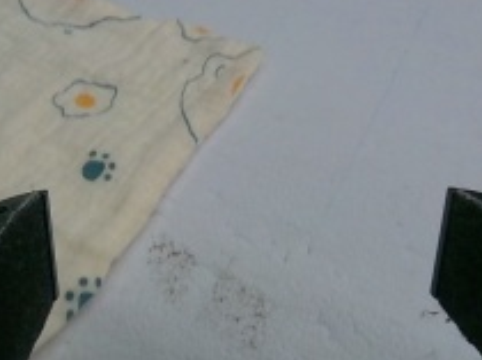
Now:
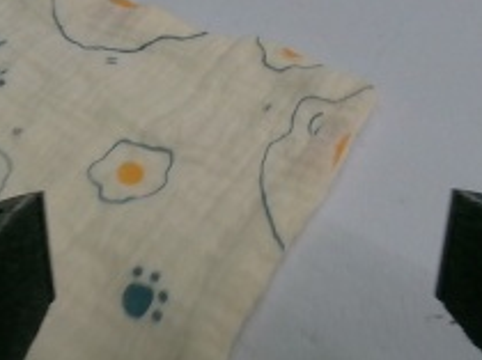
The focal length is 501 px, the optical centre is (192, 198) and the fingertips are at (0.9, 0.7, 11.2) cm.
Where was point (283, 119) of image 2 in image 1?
[197, 68]
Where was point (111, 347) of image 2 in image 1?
[75, 198]
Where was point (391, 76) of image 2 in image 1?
[274, 44]
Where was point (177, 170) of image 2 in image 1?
[120, 98]
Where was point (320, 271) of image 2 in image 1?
[224, 156]
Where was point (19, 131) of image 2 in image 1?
out of view
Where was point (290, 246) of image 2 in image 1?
[202, 141]
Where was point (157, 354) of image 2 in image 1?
[108, 199]
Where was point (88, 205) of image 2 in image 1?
[53, 119]
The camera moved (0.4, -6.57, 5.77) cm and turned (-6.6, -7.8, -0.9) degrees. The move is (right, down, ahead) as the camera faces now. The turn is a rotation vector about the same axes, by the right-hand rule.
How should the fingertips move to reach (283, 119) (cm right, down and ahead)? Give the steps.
Match in image 1: (197, 68)
Lens distortion: small
Without the rotation = (197, 68) rotated by (6.6, 7.8, 0.9) degrees = (270, 3)
Shift in y = 3 - 119 = -116 px
Pixels from centre = 3 - 198 = -195 px
Depth = (focal length × move down - pixels from centre × move ahead) / shift = (501 × (-6.57) - (-195) × 5.77) / (-116) = (-3291.57 - (-1125.15)) / (-116) = -2166.42 / (-116) = 18.7 cm
Right of the camera = (x - centre x) × depth / focal length = (283 - 192) × 18.7 / 501 = 3.4 cm
Down from the camera = (y - centre y) × depth / focal length = (119 - 198) × 18.7 / 501 = -2.9 cm
Offset = (right, down, depth) - fingertips = (3.4, -2.9, 18.7) - (0.9, 0.7, 11.2) = (2.5, -3.6, 7.5) cm
Between the fingers? no
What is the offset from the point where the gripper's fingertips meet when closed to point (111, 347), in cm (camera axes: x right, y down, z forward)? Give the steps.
Match in image 1: (75, 198)
Lens distortion: small
Without the rotation = (75, 198) rotated by (6.6, 7.8, 0.9) degrees = (145, 139)
Shift in y = 139 - 347 = -208 px
Pixels from centre = 139 - 198 = -59 px
Depth = (focal length × move down - pixels from centre × move ahead) / shift = (501 × (-6.57) - (-59) × 5.77) / (-208) = (-3291.57 - (-340.43)) / (-208) = -2951.14 / (-208) = 14.2 cm
Right of the camera = (x - centre x) × depth / focal length = (111 - 192) × 14.2 / 501 = -2.3 cm
Down from the camera = (y - centre y) × depth / focal length = (347 - 198) × 14.2 / 501 = 4.2 cm
Offset = (right, down, depth) - fingertips = (-2.3, 4.2, 14.2) - (0.9, 0.7, 11.2) = (-3.2, 3.5, 3.0) cm
Between the fingers? no
